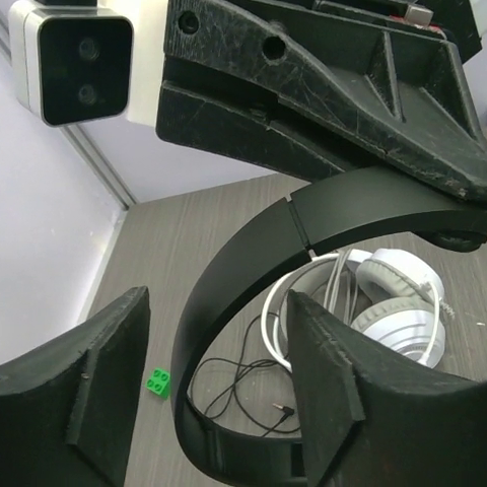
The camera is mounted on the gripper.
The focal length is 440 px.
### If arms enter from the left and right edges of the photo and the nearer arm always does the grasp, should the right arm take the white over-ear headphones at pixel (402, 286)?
Yes

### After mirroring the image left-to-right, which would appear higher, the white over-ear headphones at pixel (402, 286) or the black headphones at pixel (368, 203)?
The black headphones

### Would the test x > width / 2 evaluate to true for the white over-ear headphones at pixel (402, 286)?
Yes

